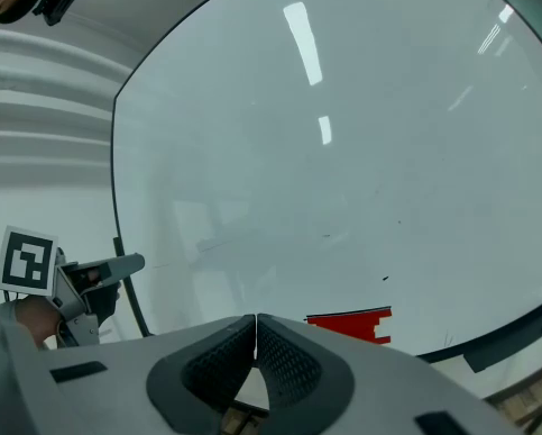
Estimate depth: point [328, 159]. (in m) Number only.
0.191
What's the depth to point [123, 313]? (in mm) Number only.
688
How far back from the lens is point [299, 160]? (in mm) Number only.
204
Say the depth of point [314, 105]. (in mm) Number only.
193
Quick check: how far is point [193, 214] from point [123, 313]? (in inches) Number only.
39.1
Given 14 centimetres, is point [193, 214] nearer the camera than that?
No
